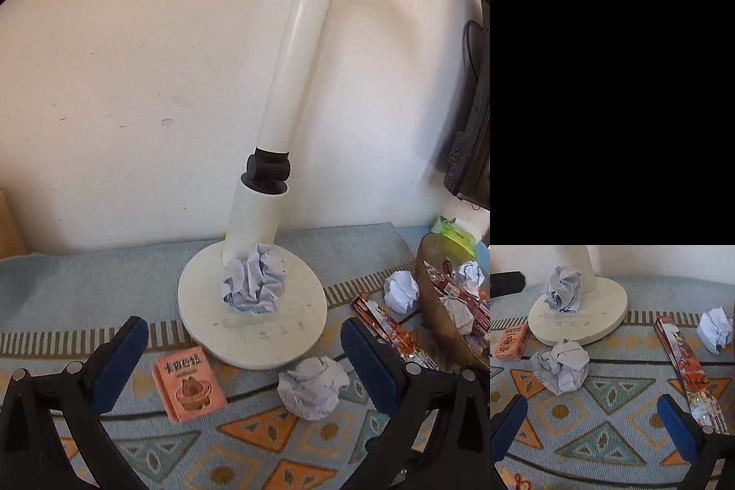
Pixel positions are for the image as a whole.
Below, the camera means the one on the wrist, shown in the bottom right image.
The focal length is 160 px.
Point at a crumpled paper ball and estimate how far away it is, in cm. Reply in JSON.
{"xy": [561, 367], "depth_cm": 15.8}
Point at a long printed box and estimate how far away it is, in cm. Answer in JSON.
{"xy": [690, 371], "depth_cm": 13.5}
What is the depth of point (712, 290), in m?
0.219
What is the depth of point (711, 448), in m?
0.049
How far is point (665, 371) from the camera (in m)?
0.160
